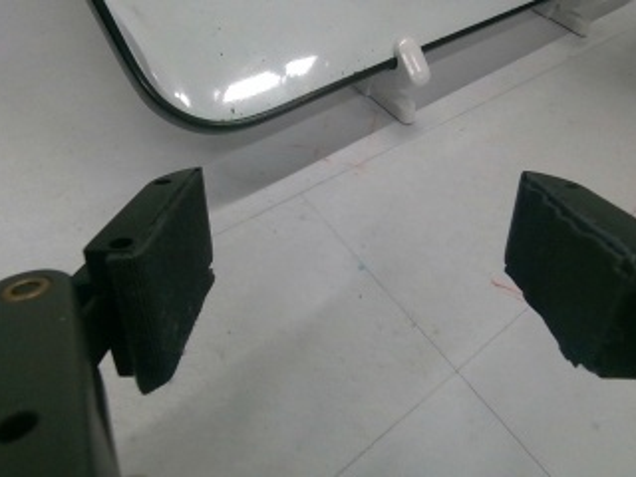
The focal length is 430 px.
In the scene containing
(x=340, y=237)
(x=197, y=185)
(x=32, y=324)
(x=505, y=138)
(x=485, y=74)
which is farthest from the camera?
(x=485, y=74)

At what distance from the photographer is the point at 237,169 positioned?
0.621 ft

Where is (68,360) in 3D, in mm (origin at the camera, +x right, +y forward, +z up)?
(-34, 60, -17)

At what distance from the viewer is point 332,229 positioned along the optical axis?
0.578ft

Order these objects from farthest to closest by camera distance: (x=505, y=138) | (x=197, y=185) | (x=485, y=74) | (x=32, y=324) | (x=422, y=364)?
(x=485, y=74) > (x=505, y=138) > (x=422, y=364) > (x=197, y=185) > (x=32, y=324)

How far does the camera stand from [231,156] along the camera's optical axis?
7.62 inches

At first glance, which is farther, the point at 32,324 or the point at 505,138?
the point at 505,138

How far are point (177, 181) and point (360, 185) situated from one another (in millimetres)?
107

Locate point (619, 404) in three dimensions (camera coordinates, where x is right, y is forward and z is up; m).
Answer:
(0.105, 0.145, -0.058)

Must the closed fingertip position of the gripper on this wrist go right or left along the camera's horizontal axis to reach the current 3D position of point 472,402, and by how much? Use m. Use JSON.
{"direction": "right", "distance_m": 0.042}

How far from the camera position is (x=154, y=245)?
0.08 meters

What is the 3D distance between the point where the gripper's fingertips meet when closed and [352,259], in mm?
63

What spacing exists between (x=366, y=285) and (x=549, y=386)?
0.238ft

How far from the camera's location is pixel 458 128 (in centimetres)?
22.0

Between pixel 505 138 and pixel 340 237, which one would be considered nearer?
pixel 340 237

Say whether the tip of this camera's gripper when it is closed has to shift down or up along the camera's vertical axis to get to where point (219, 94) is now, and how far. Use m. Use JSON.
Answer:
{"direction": "up", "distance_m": 0.048}

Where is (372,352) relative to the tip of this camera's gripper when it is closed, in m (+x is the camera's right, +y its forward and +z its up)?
(0.010, 0.040, -0.044)

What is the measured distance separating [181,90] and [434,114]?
0.13 metres

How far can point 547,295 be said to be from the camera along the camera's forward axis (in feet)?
0.30

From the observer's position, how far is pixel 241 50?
0.528 ft

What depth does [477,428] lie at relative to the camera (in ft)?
0.45

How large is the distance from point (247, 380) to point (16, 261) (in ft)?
0.31

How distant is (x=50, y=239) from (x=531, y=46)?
290mm

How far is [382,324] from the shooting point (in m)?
0.15

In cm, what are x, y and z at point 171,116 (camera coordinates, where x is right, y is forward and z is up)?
(-5.0, 15.1, 4.2)

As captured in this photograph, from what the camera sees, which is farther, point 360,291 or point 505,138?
point 505,138
